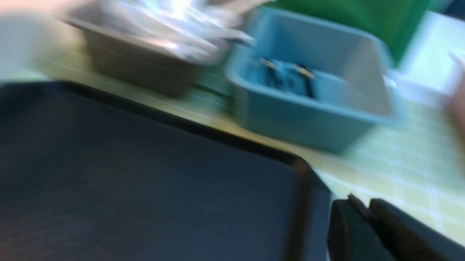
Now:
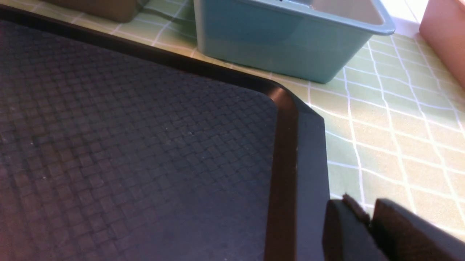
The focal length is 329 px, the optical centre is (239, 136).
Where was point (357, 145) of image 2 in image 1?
hidden
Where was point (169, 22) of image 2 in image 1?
[212, 96]
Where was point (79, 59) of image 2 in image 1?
[142, 132]
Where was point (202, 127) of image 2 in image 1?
[233, 195]
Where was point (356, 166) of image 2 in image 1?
hidden
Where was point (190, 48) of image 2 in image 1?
[229, 121]
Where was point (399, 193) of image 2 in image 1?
out of view
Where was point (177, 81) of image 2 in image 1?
[216, 152]
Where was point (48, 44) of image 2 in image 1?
[120, 118]
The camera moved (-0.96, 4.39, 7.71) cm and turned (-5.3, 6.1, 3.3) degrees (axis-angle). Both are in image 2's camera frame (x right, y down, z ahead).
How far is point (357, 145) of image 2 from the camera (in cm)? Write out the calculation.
Same point in image 1: hidden, so can't triangulate
Depth ≈ 35.5 cm
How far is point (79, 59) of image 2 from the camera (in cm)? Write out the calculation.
Same point in image 1: (142, 132)
Lens distortion: small
Without the rotation = (142, 132) rotated by (5.3, -6.1, -3.3) degrees = (101, 108)
Disparity in y = 108 - 59 = 49 px
Pixels from centre = 108 - 136 = -28 px
Depth = (focal length × move down - pixels from centre × move ahead) / disparity = (329 × 4.39 - (-28) × 7.71) / 49 = (1444.31 - (-215.88)) / 49 = 1660.19 / 49 = 33.9 cm
